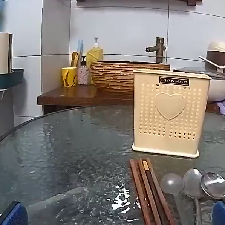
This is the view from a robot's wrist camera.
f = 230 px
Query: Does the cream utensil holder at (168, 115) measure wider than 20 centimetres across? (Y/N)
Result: N
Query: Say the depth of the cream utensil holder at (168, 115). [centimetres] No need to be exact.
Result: 42
